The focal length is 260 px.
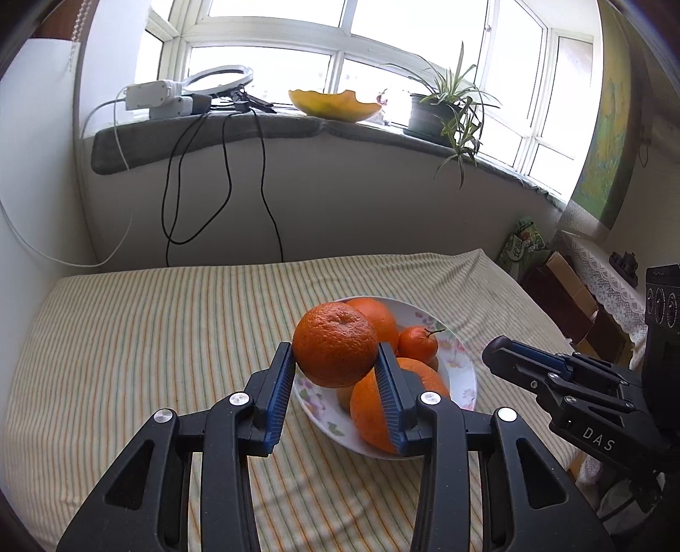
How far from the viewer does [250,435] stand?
0.07 m

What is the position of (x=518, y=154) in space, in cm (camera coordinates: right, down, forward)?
(143.5, -99.9, 148.1)

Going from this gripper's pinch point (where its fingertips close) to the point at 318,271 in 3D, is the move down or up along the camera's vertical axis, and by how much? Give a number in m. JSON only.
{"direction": "up", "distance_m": 0.051}

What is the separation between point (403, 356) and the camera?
214mm

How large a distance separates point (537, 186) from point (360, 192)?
2.250 feet

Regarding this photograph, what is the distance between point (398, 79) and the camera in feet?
3.27

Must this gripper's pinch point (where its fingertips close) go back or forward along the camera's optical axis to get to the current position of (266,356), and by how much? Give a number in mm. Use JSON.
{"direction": "forward", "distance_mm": 110}

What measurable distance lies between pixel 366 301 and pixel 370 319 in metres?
0.02

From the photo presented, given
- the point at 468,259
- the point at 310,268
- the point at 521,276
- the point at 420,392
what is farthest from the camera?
the point at 521,276

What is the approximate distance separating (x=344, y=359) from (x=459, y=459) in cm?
5.9

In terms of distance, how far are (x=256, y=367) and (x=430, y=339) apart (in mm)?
160

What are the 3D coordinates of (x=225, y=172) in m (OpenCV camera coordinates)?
(-0.180, -0.182, 0.375)

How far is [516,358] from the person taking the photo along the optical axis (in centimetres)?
12.9

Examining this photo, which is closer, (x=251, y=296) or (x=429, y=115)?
(x=251, y=296)

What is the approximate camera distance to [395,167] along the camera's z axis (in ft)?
1.60

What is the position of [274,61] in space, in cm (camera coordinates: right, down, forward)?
(-26.2, -96.4, 81.3)

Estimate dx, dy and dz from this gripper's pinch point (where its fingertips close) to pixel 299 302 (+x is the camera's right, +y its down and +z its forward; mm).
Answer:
(-41, -12, 178)

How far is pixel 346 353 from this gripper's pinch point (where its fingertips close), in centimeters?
3.2

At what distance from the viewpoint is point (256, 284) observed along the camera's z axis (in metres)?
0.32

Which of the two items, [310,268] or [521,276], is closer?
[310,268]

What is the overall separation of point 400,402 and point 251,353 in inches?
7.67

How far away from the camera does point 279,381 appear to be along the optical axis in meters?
0.09

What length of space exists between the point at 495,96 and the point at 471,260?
5.108 ft

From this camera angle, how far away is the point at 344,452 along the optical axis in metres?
0.17

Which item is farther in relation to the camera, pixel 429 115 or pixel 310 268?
pixel 429 115

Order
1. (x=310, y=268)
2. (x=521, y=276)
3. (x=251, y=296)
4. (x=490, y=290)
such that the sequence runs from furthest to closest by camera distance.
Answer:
1. (x=521, y=276)
2. (x=490, y=290)
3. (x=310, y=268)
4. (x=251, y=296)

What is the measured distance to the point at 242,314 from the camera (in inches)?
10.82
